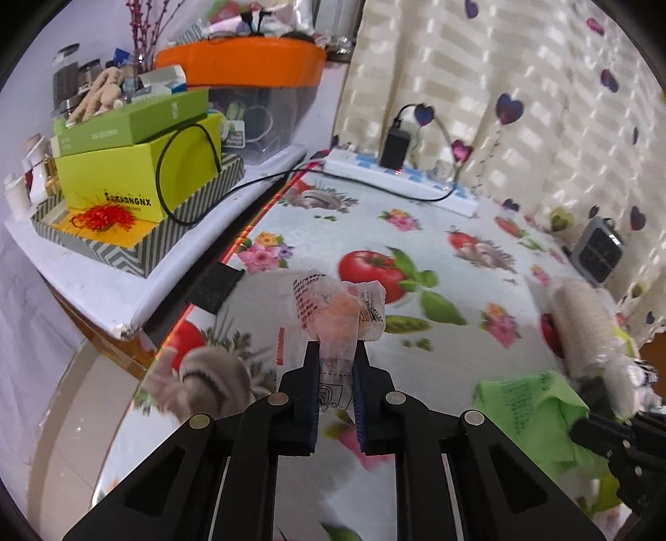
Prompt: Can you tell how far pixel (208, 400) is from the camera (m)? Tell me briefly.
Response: Pixel (208, 400) is at a depth of 0.135 m.

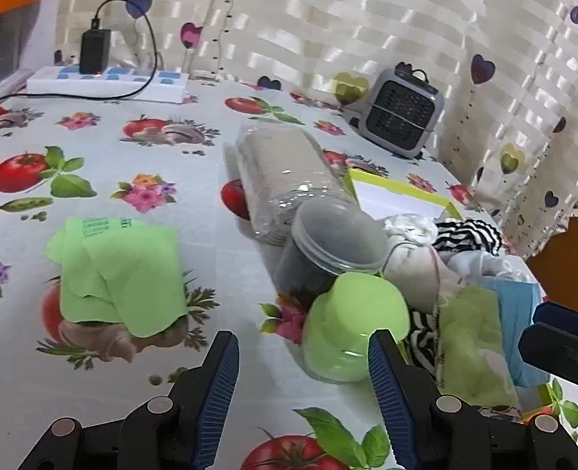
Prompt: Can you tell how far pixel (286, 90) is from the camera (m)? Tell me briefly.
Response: Pixel (286, 90) is at a depth of 0.614 m.

